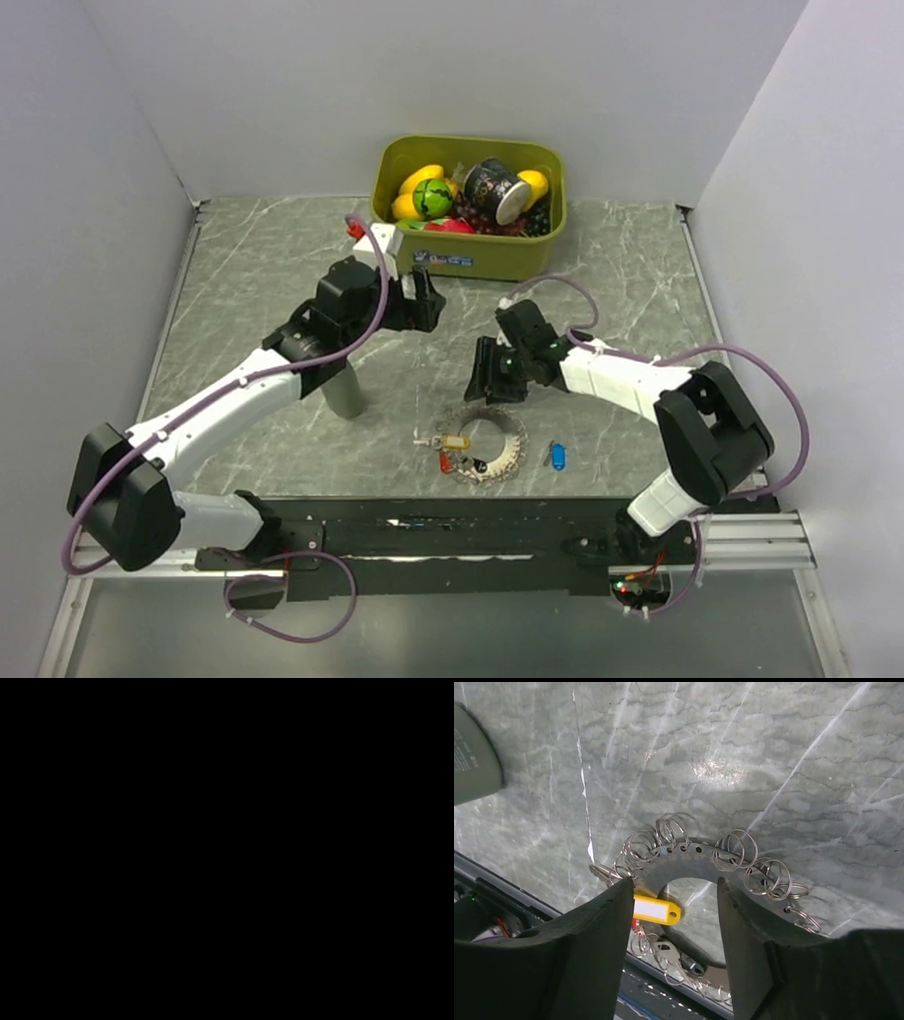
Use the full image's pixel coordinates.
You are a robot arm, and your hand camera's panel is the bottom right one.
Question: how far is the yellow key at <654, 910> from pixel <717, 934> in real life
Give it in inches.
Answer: 2.1 in

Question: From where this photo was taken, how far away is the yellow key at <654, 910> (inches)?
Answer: 8.6 in

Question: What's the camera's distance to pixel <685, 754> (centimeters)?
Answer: 15.8 cm

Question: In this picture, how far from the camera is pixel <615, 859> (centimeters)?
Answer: 23.3 cm

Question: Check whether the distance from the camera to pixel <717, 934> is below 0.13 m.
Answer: nope

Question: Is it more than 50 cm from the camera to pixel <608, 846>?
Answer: nope

